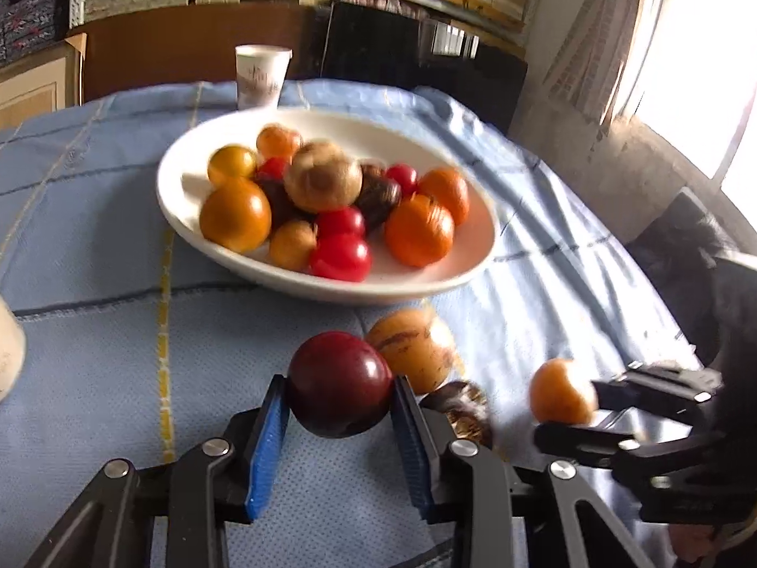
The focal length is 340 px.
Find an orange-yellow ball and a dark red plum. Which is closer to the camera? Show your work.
Orange-yellow ball: pixel (560, 390), depth: about 12.8 cm
Dark red plum: pixel (341, 382), depth: about 10.6 cm
Depths: 10.6 < 12.8
Closer: dark red plum
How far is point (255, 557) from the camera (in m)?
0.102
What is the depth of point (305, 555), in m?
0.107
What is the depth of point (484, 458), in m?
0.072
